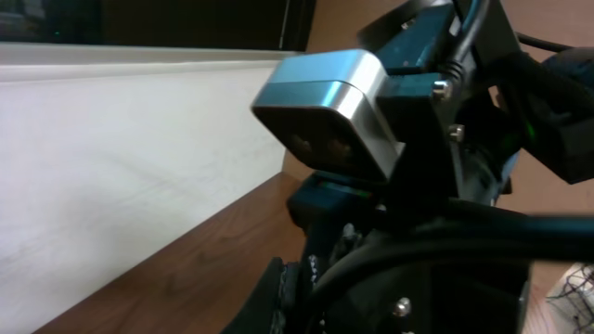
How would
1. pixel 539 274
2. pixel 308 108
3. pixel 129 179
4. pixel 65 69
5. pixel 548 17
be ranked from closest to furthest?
pixel 308 108
pixel 65 69
pixel 129 179
pixel 548 17
pixel 539 274

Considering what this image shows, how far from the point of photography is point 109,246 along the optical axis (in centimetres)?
48.5

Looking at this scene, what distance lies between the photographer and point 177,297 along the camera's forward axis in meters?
0.523

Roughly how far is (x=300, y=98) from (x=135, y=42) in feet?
1.637

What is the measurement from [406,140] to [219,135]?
23.14 inches

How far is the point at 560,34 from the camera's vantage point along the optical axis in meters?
0.605

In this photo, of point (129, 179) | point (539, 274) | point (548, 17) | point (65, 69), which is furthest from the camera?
point (539, 274)

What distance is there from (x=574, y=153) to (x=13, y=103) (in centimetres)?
46.1

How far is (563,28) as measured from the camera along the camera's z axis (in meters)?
0.599

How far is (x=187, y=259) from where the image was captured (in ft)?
1.978

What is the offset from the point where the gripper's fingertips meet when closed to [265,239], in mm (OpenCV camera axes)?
(-77, 137, 614)

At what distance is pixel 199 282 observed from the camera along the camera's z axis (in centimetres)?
56.0

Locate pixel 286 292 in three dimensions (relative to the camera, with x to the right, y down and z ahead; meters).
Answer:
(-0.003, 0.032, 0.076)

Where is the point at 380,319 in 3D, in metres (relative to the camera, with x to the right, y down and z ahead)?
(0.027, 0.050, 0.099)

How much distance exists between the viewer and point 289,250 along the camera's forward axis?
2.290 feet

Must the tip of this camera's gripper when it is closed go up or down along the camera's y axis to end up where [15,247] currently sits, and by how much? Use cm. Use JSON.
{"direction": "down", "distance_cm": 6.3}

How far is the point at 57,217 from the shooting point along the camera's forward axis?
15.41 inches

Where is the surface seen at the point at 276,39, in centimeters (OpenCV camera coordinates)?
(-6.2, -34.3, 80.7)

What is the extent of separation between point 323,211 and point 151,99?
16.44 inches

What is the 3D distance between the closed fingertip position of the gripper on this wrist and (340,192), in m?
0.057

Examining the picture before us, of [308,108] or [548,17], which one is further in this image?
[548,17]

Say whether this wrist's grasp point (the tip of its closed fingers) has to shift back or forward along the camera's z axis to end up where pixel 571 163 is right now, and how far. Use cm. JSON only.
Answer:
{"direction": "forward", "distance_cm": 4.7}

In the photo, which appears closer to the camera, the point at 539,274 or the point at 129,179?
the point at 129,179

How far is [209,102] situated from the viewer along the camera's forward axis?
57.6cm

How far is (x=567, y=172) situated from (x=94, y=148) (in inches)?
18.97

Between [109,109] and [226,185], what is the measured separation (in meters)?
0.372

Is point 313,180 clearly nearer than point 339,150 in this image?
No
